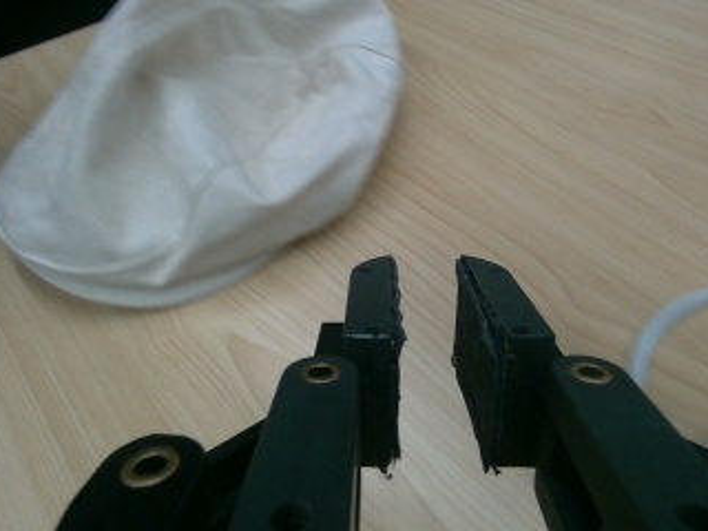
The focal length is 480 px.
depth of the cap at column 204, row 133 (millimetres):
243
